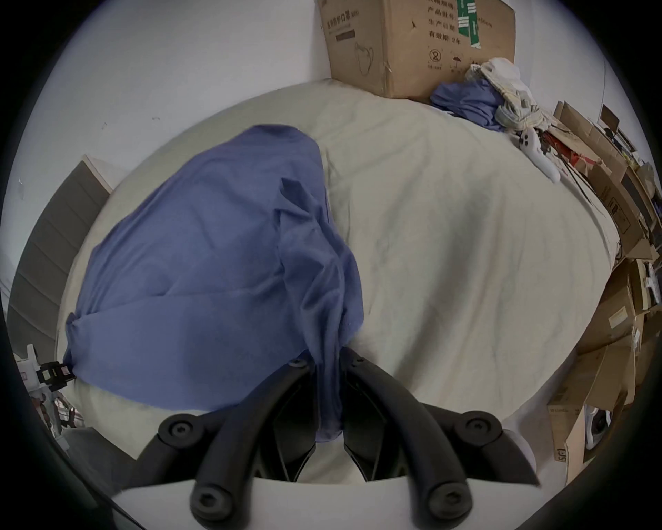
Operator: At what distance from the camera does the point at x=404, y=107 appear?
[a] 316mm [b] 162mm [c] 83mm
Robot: a
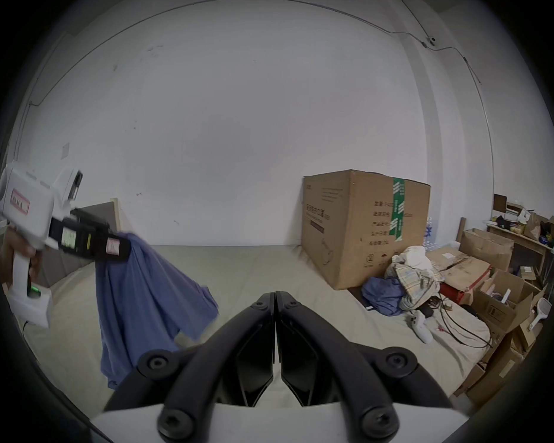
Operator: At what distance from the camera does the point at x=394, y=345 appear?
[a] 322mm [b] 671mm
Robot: a
